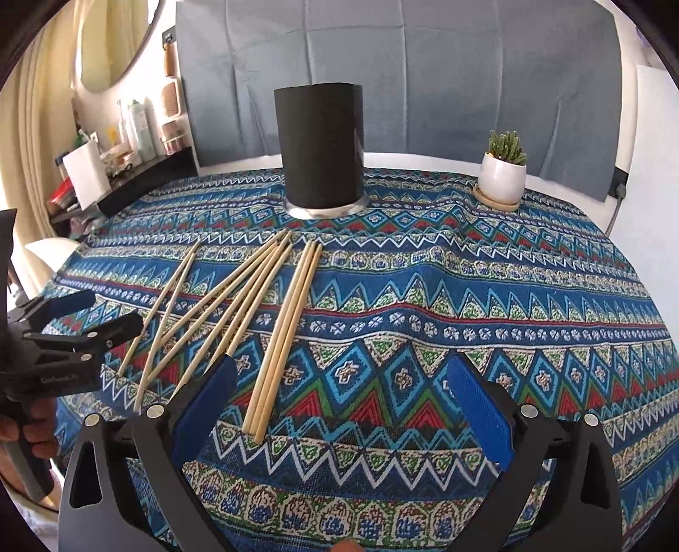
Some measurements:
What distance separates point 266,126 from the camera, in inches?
about 21.0 inches

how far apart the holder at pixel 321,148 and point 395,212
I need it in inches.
about 4.8 inches

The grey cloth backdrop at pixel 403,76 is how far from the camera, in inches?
about 15.6 inches

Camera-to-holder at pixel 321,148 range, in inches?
about 10.3 inches

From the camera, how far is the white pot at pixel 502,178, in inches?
about 11.8 inches

